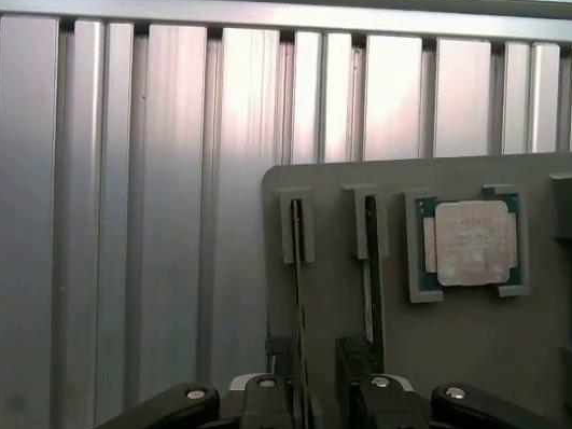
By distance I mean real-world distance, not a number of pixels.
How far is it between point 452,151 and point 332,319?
11.5cm

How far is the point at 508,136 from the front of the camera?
23.8 cm

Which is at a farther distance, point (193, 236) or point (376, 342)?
point (193, 236)

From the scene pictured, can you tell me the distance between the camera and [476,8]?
23.8cm

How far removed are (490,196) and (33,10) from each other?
0.265 meters

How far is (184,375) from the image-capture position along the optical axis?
0.233m

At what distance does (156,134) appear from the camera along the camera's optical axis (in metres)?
0.233

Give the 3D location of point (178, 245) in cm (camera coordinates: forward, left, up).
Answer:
(23.3, 5.9, -1.7)

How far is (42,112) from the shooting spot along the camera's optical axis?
230mm

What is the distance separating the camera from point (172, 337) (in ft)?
0.764

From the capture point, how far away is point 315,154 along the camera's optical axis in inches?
9.23

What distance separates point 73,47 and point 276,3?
0.377 feet

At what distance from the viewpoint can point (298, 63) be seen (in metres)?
0.235

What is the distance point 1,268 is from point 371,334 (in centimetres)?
20.1

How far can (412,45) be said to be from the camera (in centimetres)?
23.6

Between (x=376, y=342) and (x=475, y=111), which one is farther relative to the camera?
(x=475, y=111)

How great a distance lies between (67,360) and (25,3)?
19.5 cm

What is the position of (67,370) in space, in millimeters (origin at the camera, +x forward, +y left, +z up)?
(232, 120, -85)

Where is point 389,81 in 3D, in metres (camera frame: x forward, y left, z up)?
(0.236, -0.058, 0.074)

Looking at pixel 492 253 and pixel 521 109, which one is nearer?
pixel 492 253

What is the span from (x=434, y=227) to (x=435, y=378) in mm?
84
